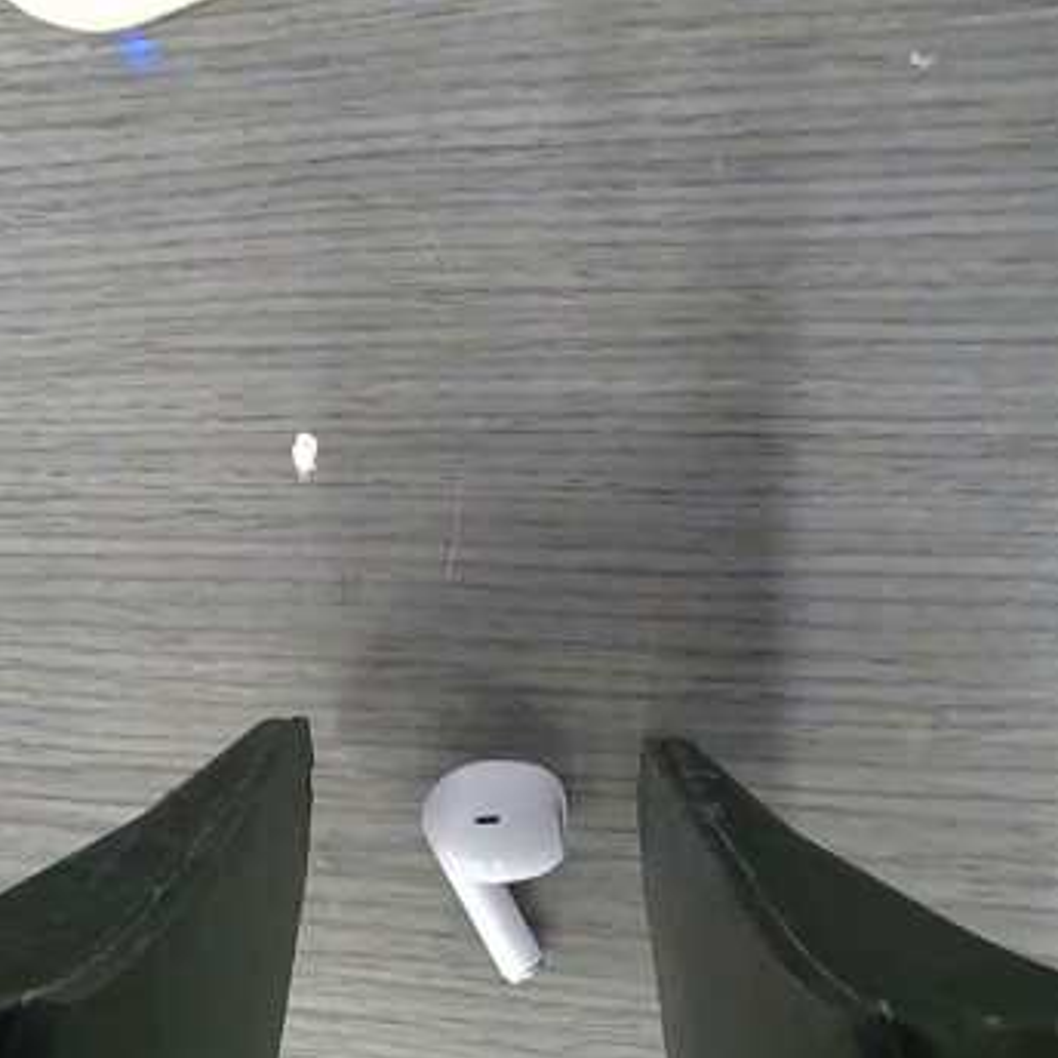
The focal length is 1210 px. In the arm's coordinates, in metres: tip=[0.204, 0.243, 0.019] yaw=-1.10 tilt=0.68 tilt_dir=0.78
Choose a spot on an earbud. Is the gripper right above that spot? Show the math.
Earbud: at (493, 816)
Going straight down, the gripper lands at: (471, 774)
Offset right in the image ≈ 0.004 m
Offset up in the image ≈ -0.004 m
Image right, in the arm's axes = (cos(yaw), sin(yaw)) = (cos(-1.10), sin(-1.10)) = (0.454, -0.891)
Image up, in the arm's axes = (-sin(yaw), cos(yaw)) = (0.891, 0.454)
Move = offset right * image right + offset up * image up = 0.004 * (0.454, -0.891) + (-0.004) * (0.891, 0.454) = (-0.002, -0.005) m
Target = tip + move = (0.204, 0.243) + (-0.002, -0.005) = (0.202, 0.238) m
Distance to move = sqrt((-0.002)^2 + (-0.005)^2) = 0.005 m
Lined up (within 0.02 m)? 0.005 < 0.02, so yes
